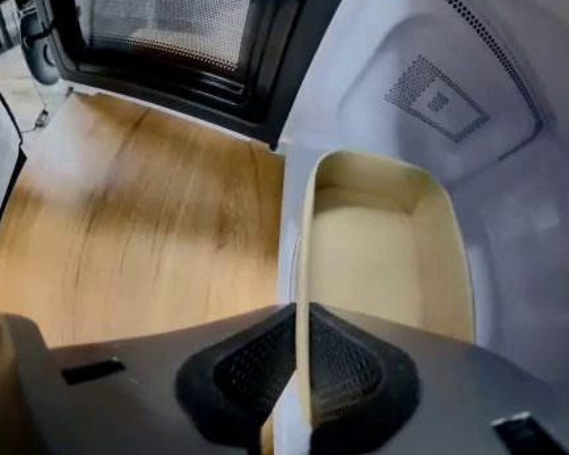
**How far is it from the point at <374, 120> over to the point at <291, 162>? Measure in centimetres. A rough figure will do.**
10 cm

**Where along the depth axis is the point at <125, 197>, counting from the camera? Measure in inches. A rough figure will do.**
7 in

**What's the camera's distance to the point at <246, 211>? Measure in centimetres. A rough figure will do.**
20 cm

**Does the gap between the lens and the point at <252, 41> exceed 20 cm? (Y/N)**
N

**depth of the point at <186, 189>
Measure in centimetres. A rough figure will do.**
19 cm

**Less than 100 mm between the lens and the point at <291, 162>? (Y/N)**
N

